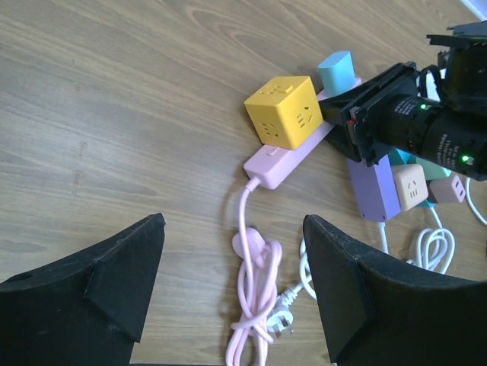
**Question:** What lateral direction should the gripper take to retreat from the glossy yellow cube plug @ (283, 110)?
**Answer:** left

**Question:** Would the light blue plug @ (337, 72) need to travel left to come in line with the gripper, which stays still?
**Answer:** yes

